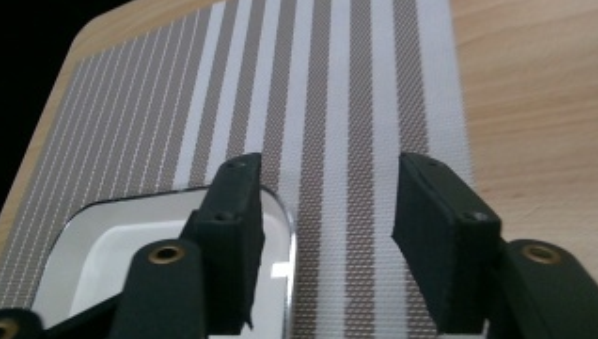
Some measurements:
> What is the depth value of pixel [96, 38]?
Roughly 34.1 centimetres.
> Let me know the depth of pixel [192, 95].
Roughly 24.5 centimetres.
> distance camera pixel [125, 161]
Roughly 25.0 centimetres.
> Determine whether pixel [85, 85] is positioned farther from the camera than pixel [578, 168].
Yes.
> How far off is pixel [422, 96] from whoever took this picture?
Roughly 17.1 centimetres.
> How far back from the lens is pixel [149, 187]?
Roughly 22.9 centimetres.
